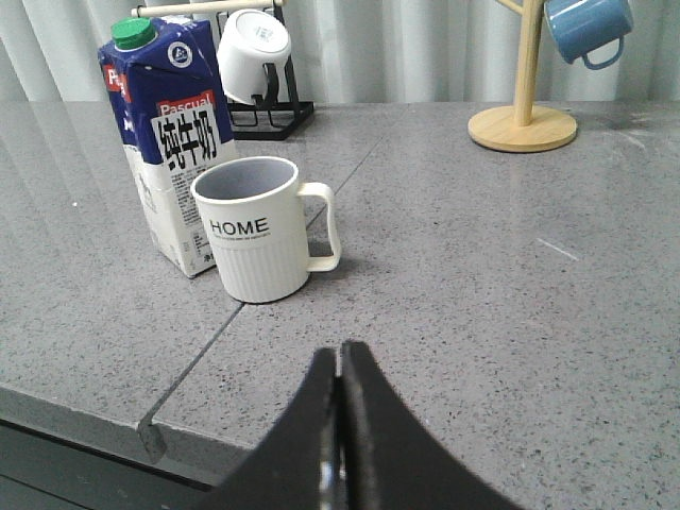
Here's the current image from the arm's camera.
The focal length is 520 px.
quick check: the surface at (x=32, y=300) or the surface at (x=568, y=121) closer to cam?
surface at (x=32, y=300)
What's the distance to the blue mug at (x=587, y=26) from the camera position? Measure in inches. Leave out the unit.
18.8
Does the gap between the lens and the surface at (x=506, y=311) exceed 18 inches? Yes or no?
no
I'd like to know which is nearer the camera: the surface at (x=346, y=259) or the surface at (x=370, y=387).
surface at (x=370, y=387)
Who's closer to the camera, the surface at (x=616, y=279) or the surface at (x=301, y=422)?
surface at (x=301, y=422)
